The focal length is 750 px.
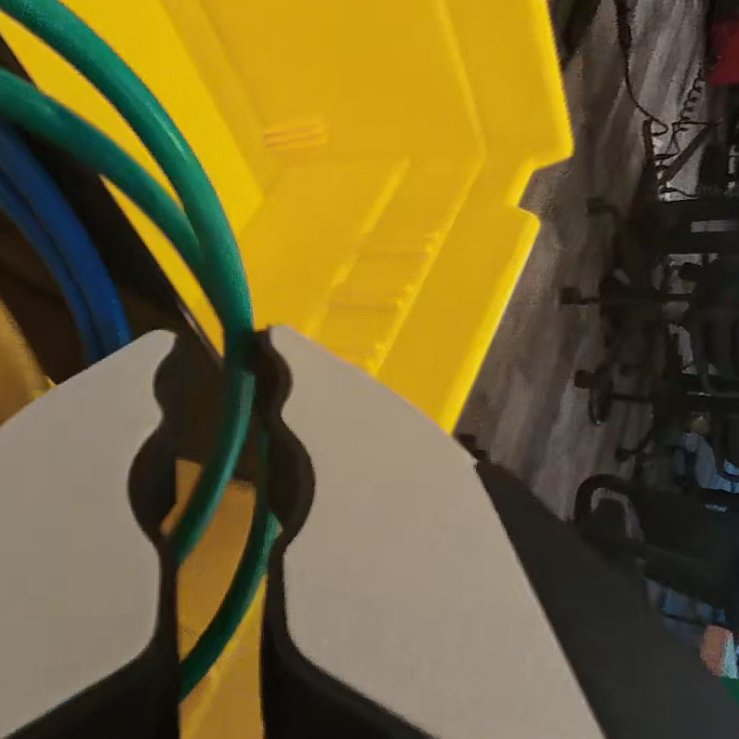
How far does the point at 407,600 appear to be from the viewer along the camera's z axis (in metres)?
0.078

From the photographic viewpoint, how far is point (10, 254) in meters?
0.156

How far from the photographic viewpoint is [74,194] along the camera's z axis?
131 millimetres

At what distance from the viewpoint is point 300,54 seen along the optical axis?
24.8 centimetres

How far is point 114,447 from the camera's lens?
0.302 feet

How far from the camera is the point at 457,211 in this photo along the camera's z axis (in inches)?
9.81

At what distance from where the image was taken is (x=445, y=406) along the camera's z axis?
0.202m

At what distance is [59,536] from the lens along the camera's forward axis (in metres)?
0.078
